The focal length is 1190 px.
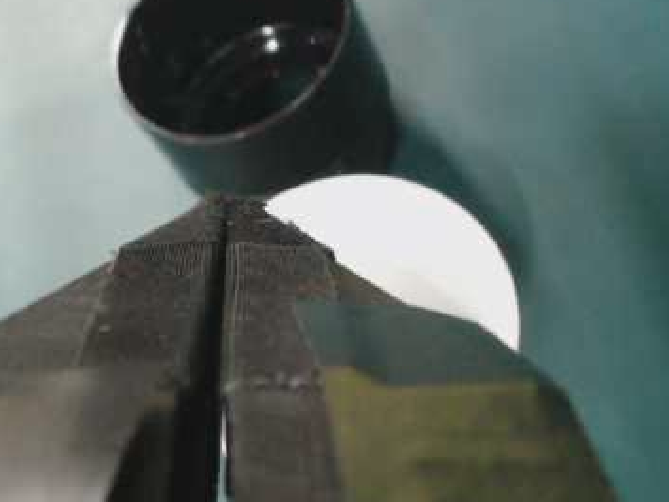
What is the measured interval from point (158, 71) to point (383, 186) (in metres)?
0.112

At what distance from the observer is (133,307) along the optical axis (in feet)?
0.290

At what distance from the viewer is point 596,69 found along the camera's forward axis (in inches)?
14.45

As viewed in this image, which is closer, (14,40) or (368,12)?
(368,12)

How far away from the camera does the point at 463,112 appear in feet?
1.225

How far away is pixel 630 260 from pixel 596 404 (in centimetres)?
4.4

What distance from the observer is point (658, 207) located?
0.339 m

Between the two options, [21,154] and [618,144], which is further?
[21,154]

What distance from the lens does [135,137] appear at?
0.408 m

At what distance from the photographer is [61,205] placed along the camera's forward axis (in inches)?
15.86

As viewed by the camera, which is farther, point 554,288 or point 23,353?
point 554,288

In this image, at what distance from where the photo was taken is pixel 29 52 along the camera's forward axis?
0.443 meters

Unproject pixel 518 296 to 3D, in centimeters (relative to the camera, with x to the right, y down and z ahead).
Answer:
(5.2, 1.3, 33.9)

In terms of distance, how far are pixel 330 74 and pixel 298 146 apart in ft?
0.073

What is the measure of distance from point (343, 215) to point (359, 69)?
0.065 metres

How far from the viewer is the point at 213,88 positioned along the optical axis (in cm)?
38.4

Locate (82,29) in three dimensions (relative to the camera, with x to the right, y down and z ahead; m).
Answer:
(-0.094, -0.083, 0.440)

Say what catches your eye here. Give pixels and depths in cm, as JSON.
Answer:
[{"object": "holder", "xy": [237, 52], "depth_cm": 38.8}]
